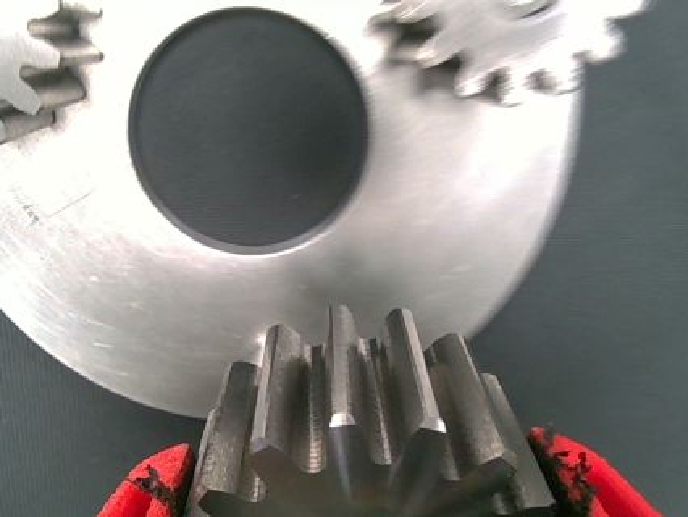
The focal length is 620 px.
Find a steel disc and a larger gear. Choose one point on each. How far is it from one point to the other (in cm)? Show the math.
Steel disc: at (144, 304), depth ~ 14.1 cm
Larger gear: at (370, 511), depth ~ 7.5 cm
Offset across the image ~ 5.0 cm
Depth offset = 14.1 - 7.5 = 6.6 cm
Distance = sqrt(offset across the image**2 + depth offset**2) = sqrt(5.0**2 + 6.6**2) = 8.3 cm
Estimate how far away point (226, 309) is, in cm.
14.2
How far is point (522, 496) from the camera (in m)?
0.08
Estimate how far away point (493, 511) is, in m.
0.07
